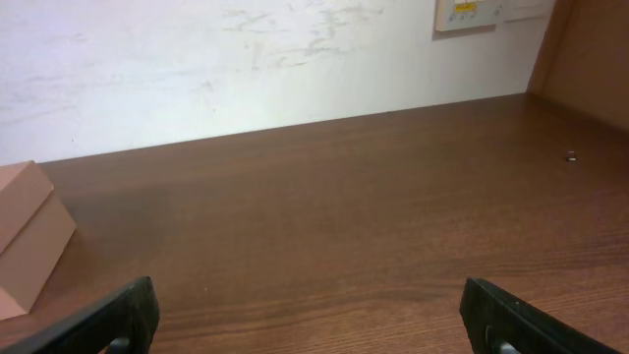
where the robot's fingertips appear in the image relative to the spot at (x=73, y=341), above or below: above
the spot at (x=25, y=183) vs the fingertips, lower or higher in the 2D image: higher
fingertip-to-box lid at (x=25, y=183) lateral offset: 31 centimeters left
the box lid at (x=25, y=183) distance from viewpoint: 34 centimeters
